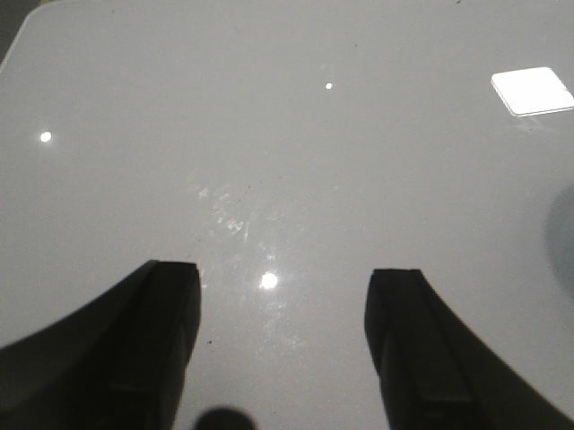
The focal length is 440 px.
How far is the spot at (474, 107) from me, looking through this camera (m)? Roughly 0.458 meters.
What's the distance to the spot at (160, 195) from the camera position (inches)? Depth: 16.6 inches.
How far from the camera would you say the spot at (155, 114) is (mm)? That's 505 millimeters.
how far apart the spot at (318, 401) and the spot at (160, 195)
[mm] 237 millimeters
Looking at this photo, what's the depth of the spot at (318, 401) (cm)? Maybe 28.9 centimeters.
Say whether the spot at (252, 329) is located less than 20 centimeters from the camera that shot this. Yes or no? no
